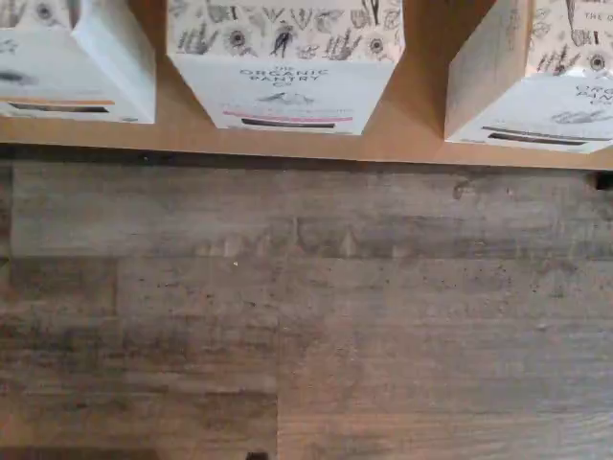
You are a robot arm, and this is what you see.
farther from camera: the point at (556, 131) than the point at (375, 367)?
no
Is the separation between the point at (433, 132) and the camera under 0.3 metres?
no
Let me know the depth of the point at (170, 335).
0.536 metres
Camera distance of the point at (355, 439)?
0.535 metres
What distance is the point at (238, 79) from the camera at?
0.327 metres
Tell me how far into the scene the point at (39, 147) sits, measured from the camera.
0.531 metres
